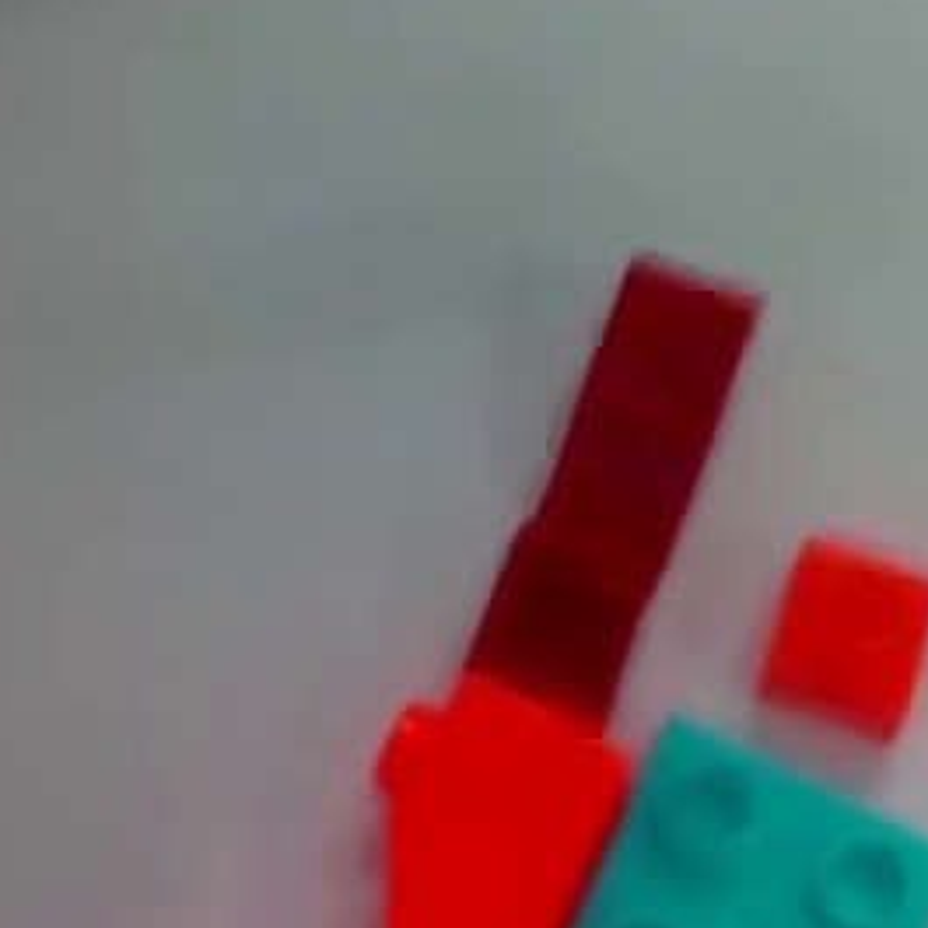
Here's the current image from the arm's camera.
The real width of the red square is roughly 1.6cm.
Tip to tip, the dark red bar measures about 4.8cm.
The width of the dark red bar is 1.5cm.
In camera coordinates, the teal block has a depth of 20.2cm.
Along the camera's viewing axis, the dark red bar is 22.4cm out.
